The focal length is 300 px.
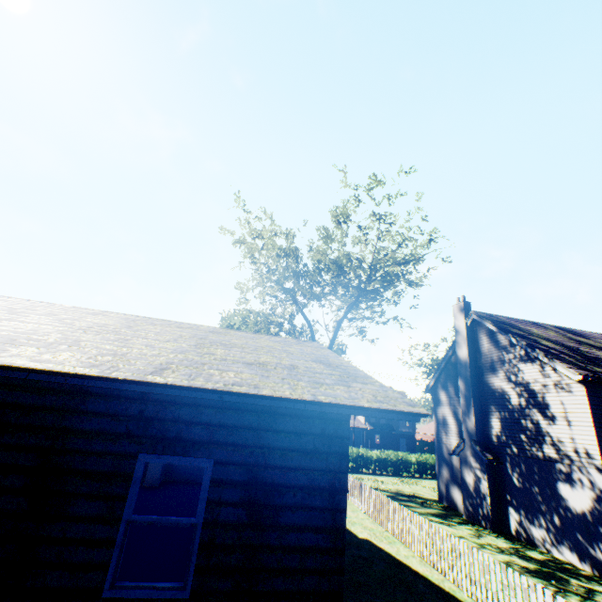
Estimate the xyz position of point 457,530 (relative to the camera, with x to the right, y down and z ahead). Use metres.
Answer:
(7.33, 10.76, 14.08)

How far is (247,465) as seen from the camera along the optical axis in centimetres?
449

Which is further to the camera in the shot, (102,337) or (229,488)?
(102,337)

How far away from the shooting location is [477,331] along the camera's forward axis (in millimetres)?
18438

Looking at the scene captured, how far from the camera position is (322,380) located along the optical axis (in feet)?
15.9

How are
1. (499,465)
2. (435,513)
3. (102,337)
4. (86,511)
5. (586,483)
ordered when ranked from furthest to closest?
(435,513), (499,465), (586,483), (102,337), (86,511)

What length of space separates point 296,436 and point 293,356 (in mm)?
2122

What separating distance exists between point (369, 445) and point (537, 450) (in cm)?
4378

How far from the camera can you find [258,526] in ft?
14.0

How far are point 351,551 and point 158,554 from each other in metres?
6.96

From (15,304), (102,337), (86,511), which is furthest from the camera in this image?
(15,304)

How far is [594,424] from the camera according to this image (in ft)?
38.7

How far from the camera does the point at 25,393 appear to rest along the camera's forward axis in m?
4.22

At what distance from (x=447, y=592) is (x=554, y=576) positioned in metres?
5.03

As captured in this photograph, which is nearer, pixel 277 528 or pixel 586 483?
pixel 277 528

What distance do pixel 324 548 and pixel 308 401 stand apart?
243 centimetres

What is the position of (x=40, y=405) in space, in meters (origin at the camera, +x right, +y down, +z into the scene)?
(-3.64, 1.47, 4.21)

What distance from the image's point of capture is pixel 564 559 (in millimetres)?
11930

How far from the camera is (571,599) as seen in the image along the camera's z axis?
29.4 ft

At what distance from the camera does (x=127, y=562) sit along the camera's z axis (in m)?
6.43

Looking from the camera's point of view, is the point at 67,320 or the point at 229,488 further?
the point at 67,320

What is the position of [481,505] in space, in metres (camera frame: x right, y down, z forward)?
(9.23, 10.48, 15.42)

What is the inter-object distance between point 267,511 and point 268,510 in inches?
0.7
